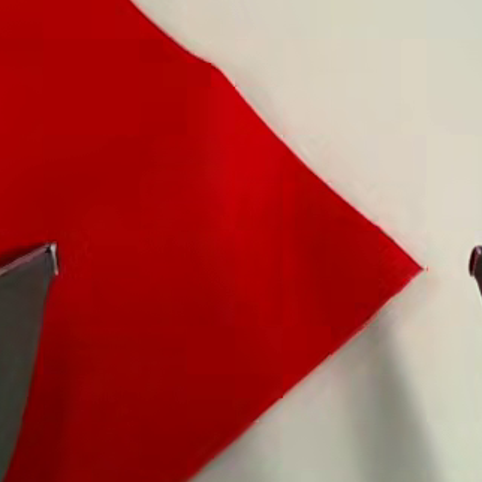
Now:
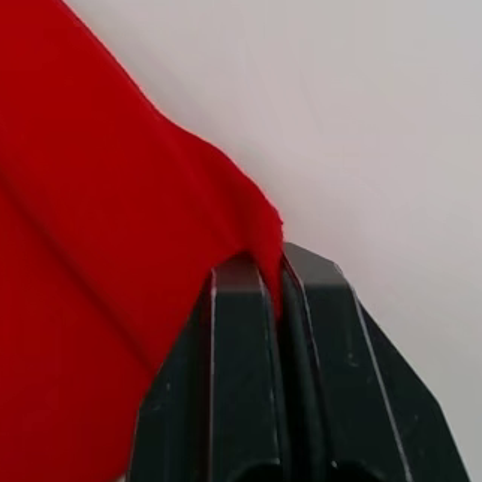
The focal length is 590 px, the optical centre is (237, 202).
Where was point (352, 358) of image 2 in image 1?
on the gripper
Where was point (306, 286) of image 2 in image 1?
on the gripper
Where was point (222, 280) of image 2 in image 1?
on the gripper
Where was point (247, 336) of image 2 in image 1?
on the gripper
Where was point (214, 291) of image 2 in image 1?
on the gripper
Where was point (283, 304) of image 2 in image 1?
on the gripper
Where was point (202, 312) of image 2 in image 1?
on the gripper
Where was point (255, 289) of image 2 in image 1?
on the gripper
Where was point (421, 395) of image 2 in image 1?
on the gripper
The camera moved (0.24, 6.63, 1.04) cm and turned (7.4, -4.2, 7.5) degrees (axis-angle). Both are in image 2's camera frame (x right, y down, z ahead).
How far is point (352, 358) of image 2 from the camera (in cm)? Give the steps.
Same point in image 1: it moves with the camera, so can't triangulate
Estimated depth ≈ 6.4 cm
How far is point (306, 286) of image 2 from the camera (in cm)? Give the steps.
Same point in image 1: it moves with the camera, so can't triangulate
Estimated depth ≈ 7.2 cm
